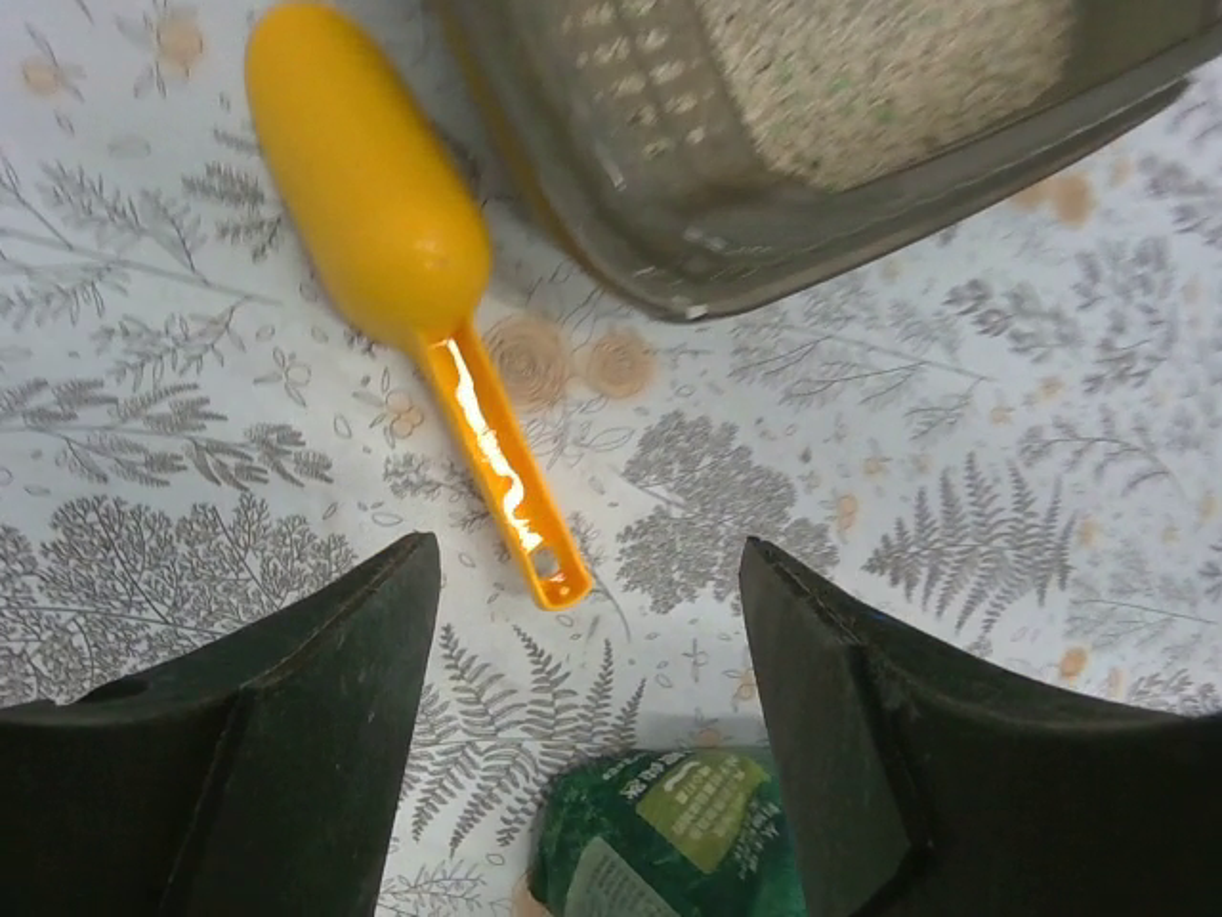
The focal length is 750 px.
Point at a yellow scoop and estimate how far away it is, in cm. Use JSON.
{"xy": [384, 211], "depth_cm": 23.9}
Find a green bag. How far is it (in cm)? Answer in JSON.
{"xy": [652, 831], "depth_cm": 28.7}
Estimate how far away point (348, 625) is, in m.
0.097
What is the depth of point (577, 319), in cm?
30.7
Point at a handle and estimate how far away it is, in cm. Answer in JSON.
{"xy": [461, 371], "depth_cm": 27.4}
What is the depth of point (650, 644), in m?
0.339
